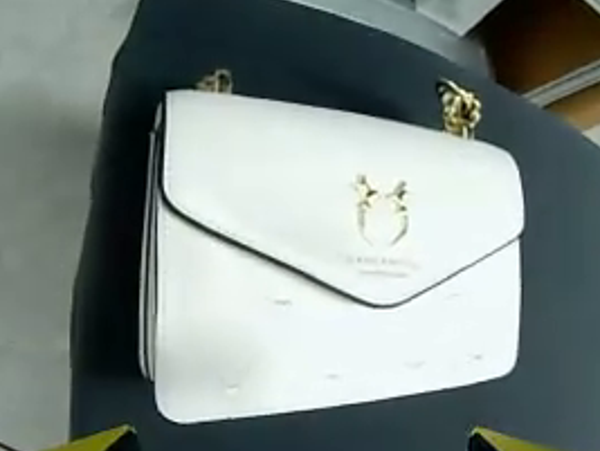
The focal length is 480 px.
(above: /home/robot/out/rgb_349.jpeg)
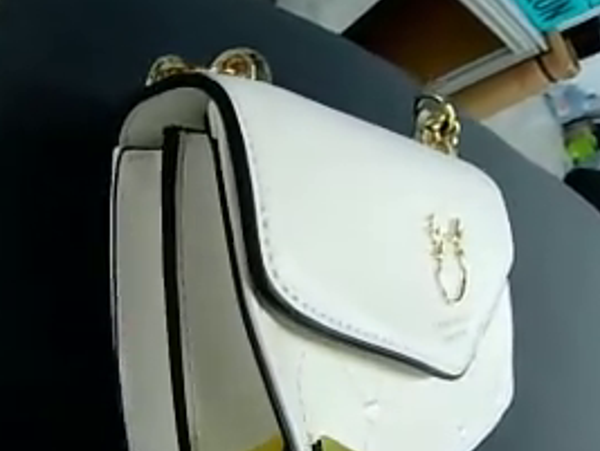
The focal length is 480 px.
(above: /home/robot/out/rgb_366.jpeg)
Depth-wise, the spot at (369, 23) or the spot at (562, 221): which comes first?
The spot at (562, 221) is the nearer one.
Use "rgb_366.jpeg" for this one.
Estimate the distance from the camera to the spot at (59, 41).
17.4 centimeters.
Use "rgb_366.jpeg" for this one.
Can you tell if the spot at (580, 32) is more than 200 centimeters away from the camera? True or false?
true
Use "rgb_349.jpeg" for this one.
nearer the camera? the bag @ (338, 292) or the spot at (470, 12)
The bag @ (338, 292) is closer to the camera.
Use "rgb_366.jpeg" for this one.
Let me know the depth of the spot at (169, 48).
I'd estimate 21.1 centimeters.
